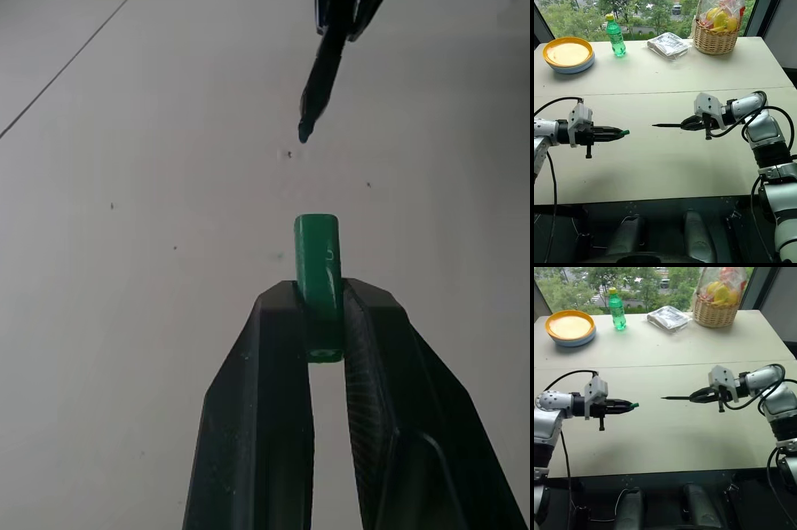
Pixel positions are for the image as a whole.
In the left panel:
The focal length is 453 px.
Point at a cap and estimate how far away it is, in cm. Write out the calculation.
Pixel: (317, 276)
Edges: (314, 215), (325, 362)
Size in the image = sqrt((325 - 314)^2 + (362 - 215)^2) = 147 px
True size ≈ 3.3 cm
Depth = focal length * true size / size in the image = 453 * 3.3 / 147 = 10.2 cm
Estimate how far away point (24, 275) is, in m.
0.20
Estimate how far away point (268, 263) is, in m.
0.19
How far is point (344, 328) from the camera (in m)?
0.09
